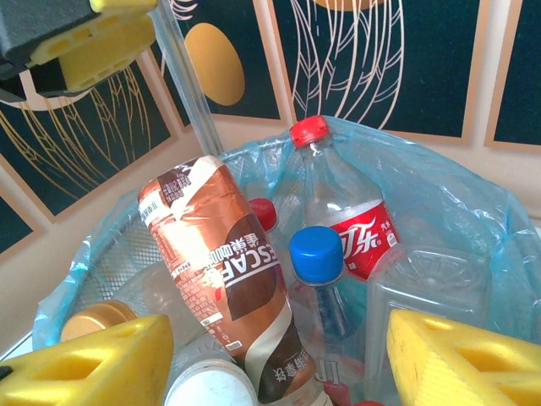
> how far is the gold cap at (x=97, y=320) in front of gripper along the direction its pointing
Around 5.2 cm.
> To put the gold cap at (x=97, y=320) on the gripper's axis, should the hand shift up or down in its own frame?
Down.
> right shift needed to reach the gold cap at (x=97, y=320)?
No.
